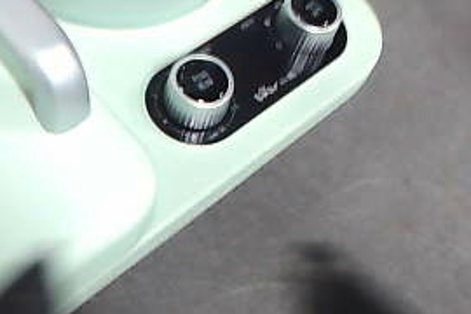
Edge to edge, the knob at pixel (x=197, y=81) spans thirty-four millimetres.
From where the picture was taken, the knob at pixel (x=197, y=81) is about three hundred ninety-nine millimetres away.
